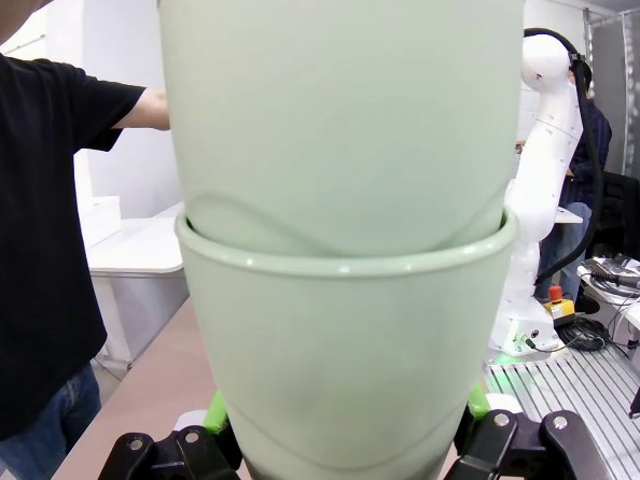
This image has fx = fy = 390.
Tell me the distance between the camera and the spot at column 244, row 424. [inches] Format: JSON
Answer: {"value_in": 3.4}
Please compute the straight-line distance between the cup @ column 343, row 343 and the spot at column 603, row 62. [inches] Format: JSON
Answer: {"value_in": 166.0}
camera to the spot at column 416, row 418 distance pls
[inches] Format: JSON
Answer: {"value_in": 3.0}
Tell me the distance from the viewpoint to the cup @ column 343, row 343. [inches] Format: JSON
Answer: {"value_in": 2.6}
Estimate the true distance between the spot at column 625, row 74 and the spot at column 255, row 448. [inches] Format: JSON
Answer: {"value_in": 154.7}
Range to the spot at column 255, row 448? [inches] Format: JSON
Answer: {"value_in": 3.4}
